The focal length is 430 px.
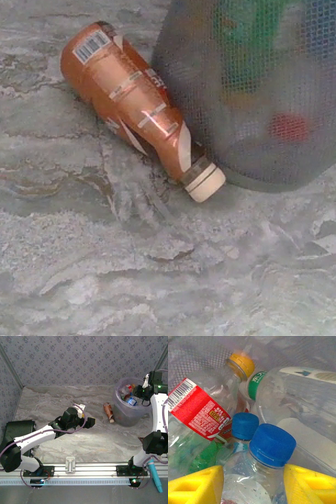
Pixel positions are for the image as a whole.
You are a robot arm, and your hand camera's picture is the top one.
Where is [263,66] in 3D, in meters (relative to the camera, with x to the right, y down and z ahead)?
(0.068, -0.071, 0.303)

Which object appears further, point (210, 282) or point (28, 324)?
point (210, 282)

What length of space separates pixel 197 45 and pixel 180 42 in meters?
0.024

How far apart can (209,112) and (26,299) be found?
193 mm

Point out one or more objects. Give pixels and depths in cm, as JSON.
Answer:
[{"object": "bin", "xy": [316, 78], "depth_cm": 28.7}, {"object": "orange-brown bottle", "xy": [135, 106], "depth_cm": 33.4}]

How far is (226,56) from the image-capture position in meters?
0.318

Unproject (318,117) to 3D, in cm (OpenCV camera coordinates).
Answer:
(11.0, -3.6, 31.0)

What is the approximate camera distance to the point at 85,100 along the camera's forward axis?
13.99 inches

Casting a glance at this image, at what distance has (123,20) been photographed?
457mm

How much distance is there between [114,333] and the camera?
11.12 inches

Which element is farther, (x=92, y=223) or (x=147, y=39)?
(x=147, y=39)

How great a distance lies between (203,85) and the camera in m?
0.344

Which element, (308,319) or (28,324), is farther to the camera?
(308,319)

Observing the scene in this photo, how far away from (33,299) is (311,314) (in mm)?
217

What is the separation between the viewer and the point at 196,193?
34.8cm

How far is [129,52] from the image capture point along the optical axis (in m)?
0.344

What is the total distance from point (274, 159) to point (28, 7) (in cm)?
27.3

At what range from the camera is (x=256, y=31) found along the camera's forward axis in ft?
0.948
